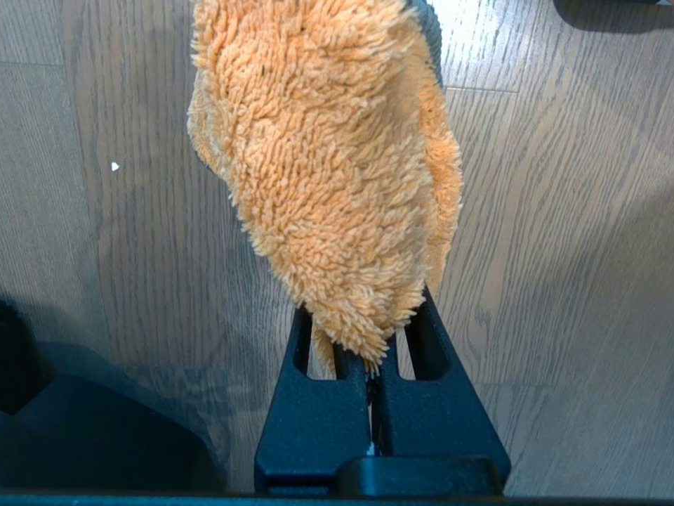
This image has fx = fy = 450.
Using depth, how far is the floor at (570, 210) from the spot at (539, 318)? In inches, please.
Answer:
About 4.5in, straight-line.
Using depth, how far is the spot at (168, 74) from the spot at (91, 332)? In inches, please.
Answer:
About 11.1in, straight-line.
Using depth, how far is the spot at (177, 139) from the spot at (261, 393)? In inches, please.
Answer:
About 11.4in, straight-line.
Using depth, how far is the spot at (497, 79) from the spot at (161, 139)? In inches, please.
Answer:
About 11.2in, straight-line.
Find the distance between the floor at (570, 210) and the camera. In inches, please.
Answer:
16.6in or so.
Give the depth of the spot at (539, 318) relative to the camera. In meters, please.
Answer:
Approximately 0.468m.
